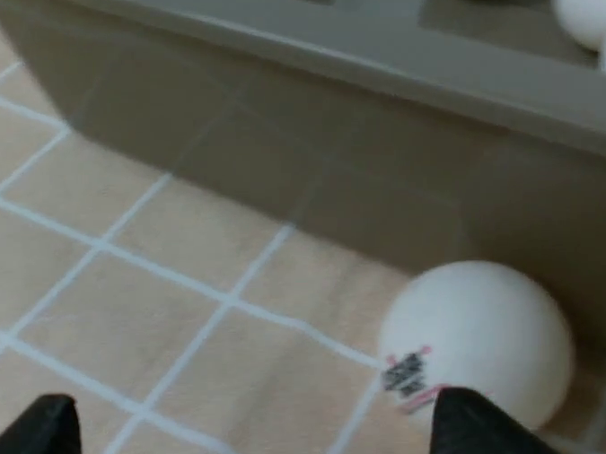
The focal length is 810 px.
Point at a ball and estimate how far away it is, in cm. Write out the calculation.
Pixel: (477, 334)
Edge pixels: (379, 347), (573, 344)
Size in the image = sqrt((573 - 379)^2 + (347 - 344)^2) = 194 px
Actual size: about 3.9 cm
Depth = focal length * actual size / size in the image = 810 * 3.9 / 194 = 16.3 cm
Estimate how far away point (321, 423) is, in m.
0.196
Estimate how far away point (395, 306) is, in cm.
18.1
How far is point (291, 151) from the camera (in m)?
0.202
